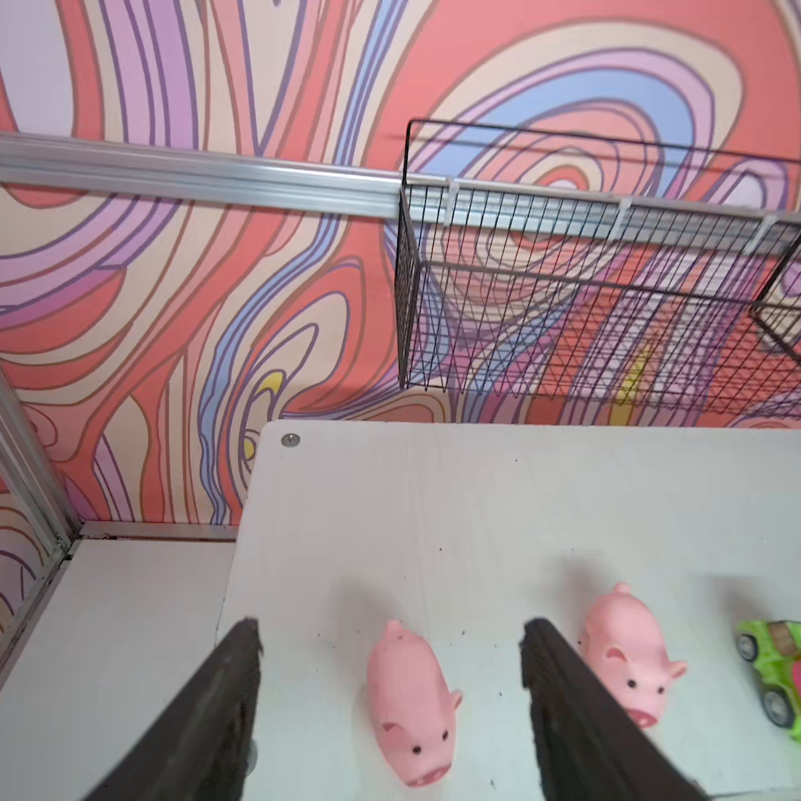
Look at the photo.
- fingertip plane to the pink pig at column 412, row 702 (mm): 34
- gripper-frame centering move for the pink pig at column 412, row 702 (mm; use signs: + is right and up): 8, -77
